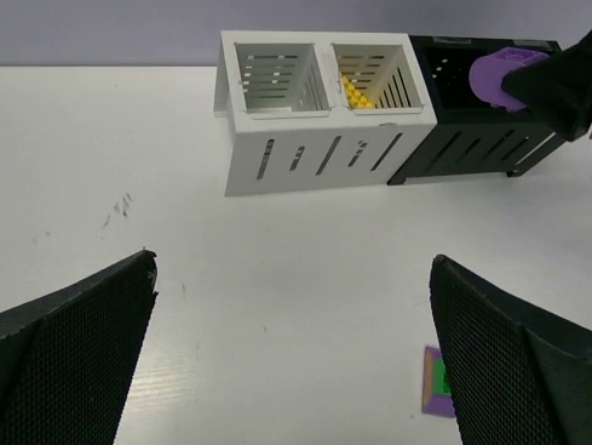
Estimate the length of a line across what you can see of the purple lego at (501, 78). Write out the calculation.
Physical span ~ 5.1 cm
Opposite edges: (490, 103), (516, 47)
Span in pixels = sqrt((516 - 490)**2 + (103 - 47)**2) = 62 px
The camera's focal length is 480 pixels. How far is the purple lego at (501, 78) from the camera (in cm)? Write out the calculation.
Depth = focal length * physical span / span in pixels = 480 * 5.1 / 62 = 39.5 cm
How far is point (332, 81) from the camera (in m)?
0.430
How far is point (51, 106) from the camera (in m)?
0.499
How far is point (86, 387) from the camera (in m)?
0.104
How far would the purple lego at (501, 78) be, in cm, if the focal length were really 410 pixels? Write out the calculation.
Depth = focal length * physical span / span in pixels = 410 * 5.1 / 62 = 33.7 cm
